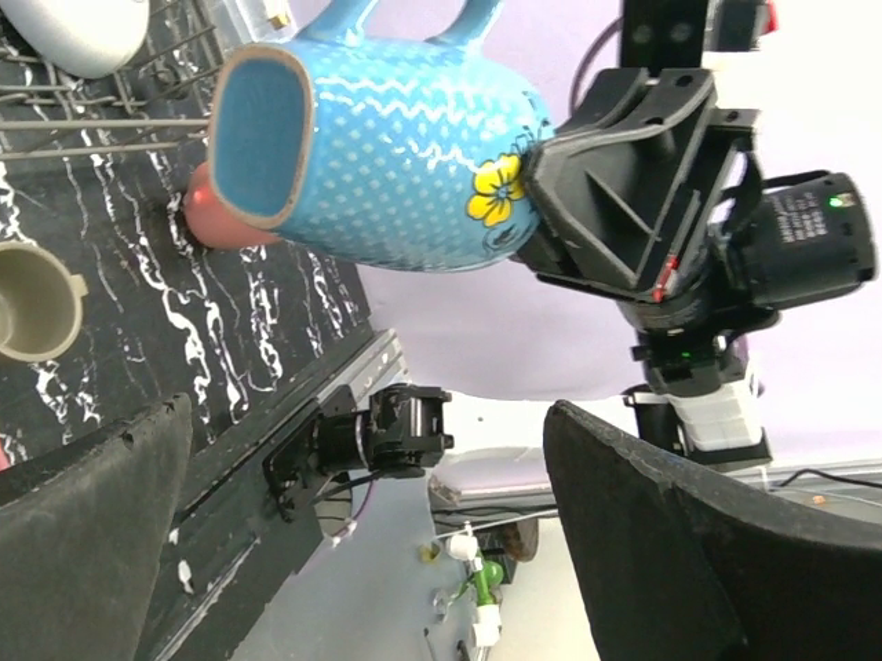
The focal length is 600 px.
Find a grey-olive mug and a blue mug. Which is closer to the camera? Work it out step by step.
Grey-olive mug: pixel (7, 303), depth ≈ 35.0 cm
Blue mug: pixel (393, 138), depth ≈ 16.8 cm
Depths: 16.8 < 35.0
Closer to the camera: blue mug
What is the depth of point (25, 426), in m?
0.36
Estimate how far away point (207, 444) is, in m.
0.50
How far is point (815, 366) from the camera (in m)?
0.72
